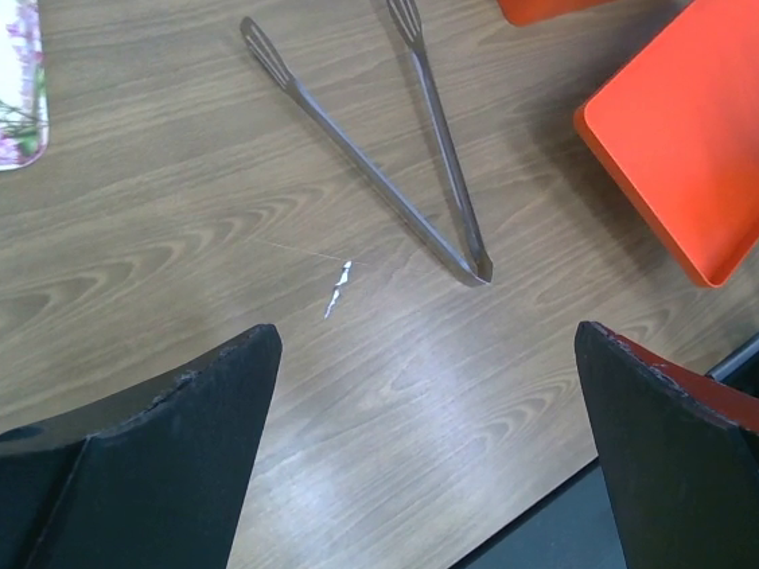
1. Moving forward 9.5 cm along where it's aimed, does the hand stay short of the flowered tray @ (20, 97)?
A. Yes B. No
A.
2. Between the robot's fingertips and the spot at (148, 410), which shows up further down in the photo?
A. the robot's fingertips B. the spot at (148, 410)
B.
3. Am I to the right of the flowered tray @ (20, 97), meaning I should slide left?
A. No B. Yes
B.
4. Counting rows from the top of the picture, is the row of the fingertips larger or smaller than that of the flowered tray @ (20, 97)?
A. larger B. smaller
A.
